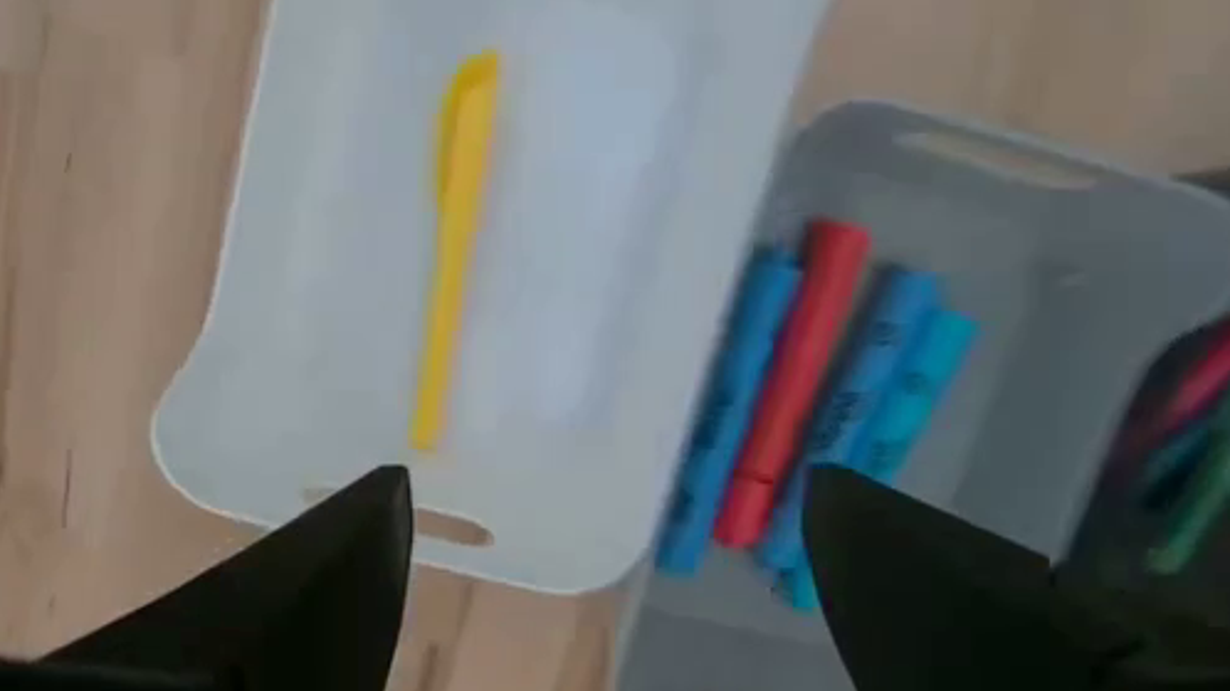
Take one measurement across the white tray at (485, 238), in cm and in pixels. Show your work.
Real size ≈ 17.3 cm
Edges: (242, 143), (737, 270)
Size in the image = √((737 - 242)² + (270 - 143)²) = 511 px
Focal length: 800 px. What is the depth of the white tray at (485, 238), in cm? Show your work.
Distance from the camera = focal length × real size / size in the image = 800 × 17.3 / 511 = 27.1 cm
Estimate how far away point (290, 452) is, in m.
0.256
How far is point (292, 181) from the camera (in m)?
0.269
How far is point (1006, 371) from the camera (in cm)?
29.4
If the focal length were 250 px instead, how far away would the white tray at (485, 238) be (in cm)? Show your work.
Distance from the camera = focal length × real size / size in the image = 250 × 17.3 / 511 = 8.5 cm
